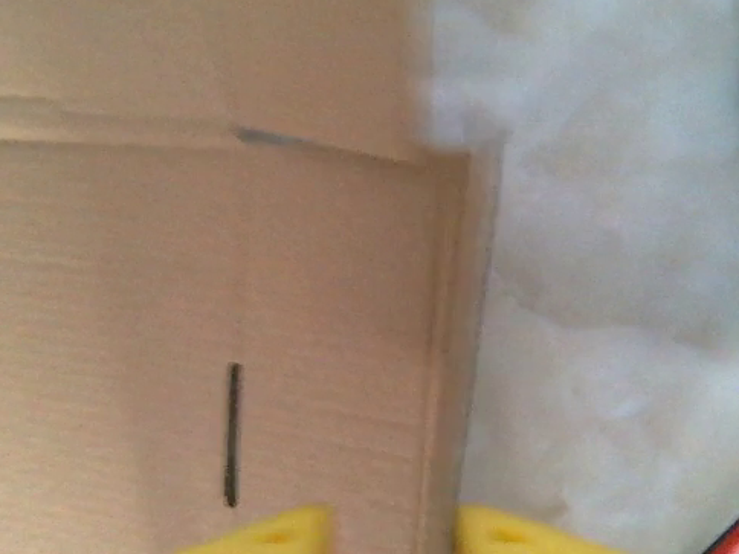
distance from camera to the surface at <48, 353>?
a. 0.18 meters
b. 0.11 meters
a.
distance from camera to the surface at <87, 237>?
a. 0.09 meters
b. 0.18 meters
b.
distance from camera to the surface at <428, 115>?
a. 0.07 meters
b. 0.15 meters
b.
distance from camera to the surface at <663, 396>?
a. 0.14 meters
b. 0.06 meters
a.
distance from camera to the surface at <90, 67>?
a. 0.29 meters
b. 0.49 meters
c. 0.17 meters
c.
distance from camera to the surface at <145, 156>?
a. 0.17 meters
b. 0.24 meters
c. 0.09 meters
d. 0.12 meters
a.
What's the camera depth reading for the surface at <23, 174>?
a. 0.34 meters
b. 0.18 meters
b.
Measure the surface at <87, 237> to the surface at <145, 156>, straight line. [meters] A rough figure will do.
0.03 meters
